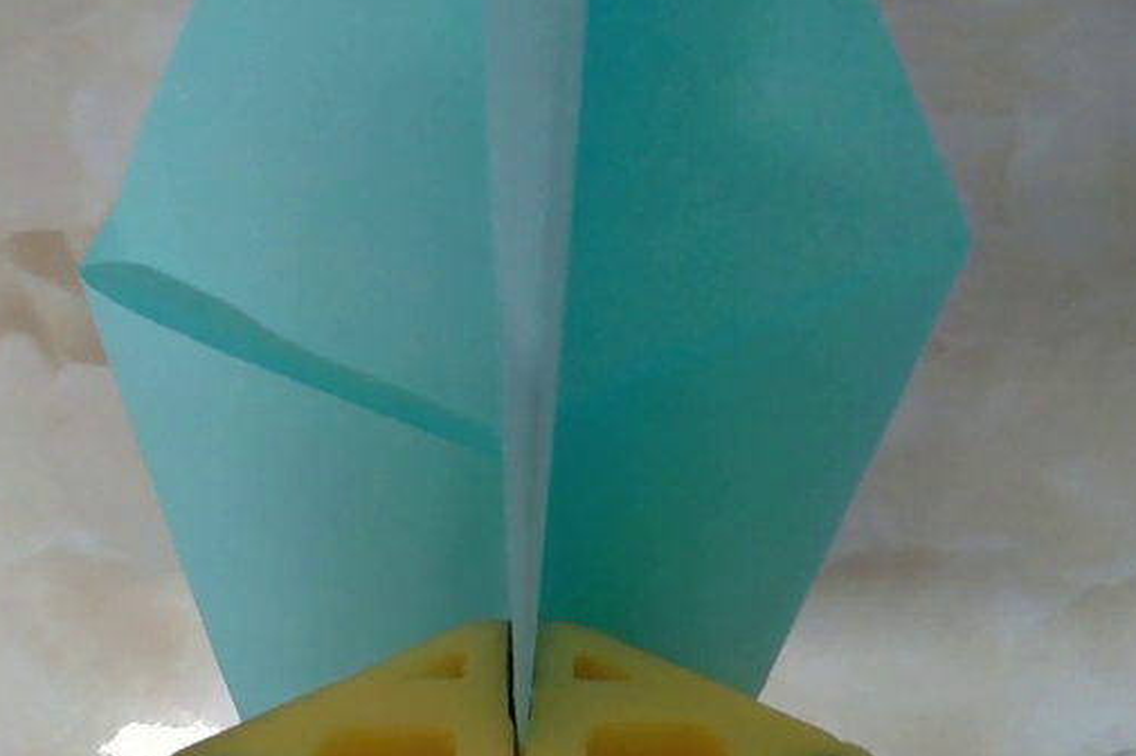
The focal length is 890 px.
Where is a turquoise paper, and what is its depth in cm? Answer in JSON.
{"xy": [529, 246], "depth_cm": 11.9}
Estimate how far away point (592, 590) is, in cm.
11.7
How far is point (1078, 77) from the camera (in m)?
0.123
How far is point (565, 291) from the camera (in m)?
0.118
